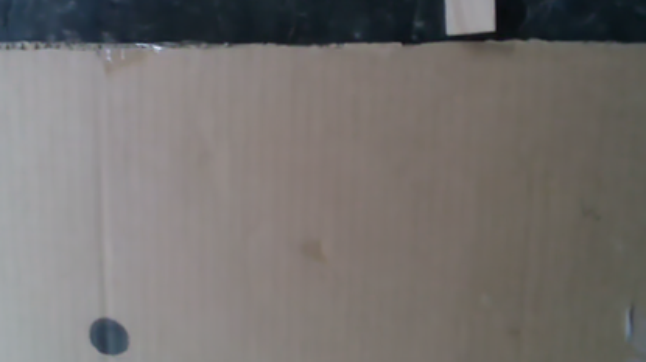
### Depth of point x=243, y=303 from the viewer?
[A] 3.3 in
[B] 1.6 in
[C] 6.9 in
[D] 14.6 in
D

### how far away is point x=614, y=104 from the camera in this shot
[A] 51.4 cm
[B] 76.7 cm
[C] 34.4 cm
C

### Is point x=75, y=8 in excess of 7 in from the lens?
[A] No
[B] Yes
B

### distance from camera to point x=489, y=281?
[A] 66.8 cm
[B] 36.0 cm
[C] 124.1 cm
B

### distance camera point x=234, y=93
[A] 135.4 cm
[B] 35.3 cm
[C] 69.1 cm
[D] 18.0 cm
B

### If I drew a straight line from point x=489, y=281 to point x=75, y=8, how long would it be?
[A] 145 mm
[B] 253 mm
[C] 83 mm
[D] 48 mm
B

